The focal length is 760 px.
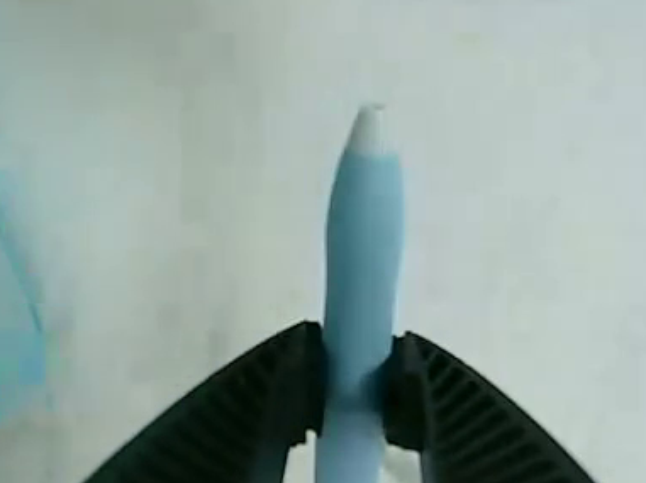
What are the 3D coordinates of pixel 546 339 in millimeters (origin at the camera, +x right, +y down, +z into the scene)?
(67, 29, 223)

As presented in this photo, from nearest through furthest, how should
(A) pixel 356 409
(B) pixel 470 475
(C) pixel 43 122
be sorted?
1. (B) pixel 470 475
2. (A) pixel 356 409
3. (C) pixel 43 122

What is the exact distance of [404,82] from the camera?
0.211 m

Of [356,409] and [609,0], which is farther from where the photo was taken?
[609,0]

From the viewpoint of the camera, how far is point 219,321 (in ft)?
0.700

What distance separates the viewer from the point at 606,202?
22.0 centimetres

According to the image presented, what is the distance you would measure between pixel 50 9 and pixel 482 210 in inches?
4.95

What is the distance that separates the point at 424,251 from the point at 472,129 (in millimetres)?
37

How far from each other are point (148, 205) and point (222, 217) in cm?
2.0

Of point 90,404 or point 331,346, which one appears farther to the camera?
point 90,404

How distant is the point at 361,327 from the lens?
12.7 centimetres

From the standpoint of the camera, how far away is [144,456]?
0.101 metres

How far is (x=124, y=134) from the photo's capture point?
0.674ft

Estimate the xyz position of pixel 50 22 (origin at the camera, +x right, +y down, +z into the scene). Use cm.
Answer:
(-6.8, -5.5, 20.1)

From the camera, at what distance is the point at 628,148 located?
8.63 inches

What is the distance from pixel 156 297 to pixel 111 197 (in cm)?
2.9

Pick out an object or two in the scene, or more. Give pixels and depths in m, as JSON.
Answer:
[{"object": "light blue pen", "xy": [360, 249], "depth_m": 0.122}]

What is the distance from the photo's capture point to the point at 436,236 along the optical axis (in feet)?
0.712
